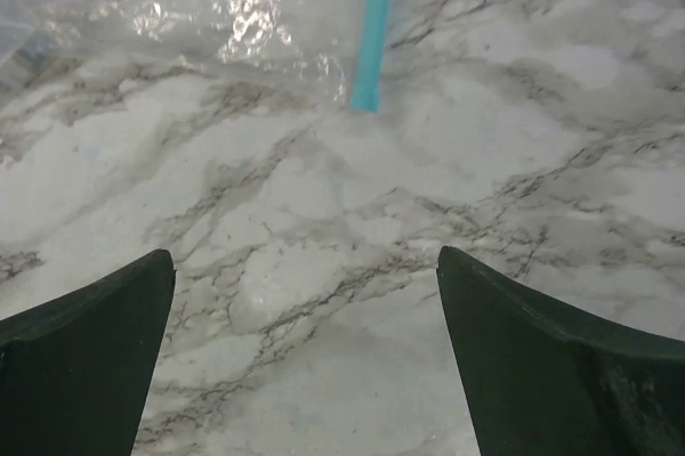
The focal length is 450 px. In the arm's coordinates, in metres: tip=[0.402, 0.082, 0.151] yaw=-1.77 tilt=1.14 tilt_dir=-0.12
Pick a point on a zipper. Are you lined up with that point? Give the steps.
Zipper: pixel (372, 16)
Going straight down, the gripper lands at: (348, 286)
Offset right in the image ≈ 0.024 m
Offset up in the image ≈ 0.165 m
Image right, in the arm's axes = (cos(yaw), sin(yaw)) = (cos(-1.77), sin(-1.77)) = (-0.198, -0.980)
Image up, in the arm's axes = (-sin(yaw), cos(yaw)) = (0.980, -0.198)
Move = offset right * image right + offset up * image up = 0.024 * (-0.198, -0.980) + 0.165 * (0.980, -0.198) = (0.157, -0.056) m
Goal = tip + move = (0.402, 0.082) + (0.157, -0.056) = (0.559, 0.026) m
Length of the move = sqrt(0.157^2 + (-0.056)^2) = 0.167 m
Lined up (within 0.02 m)? 0.167 >= 0.02, so no
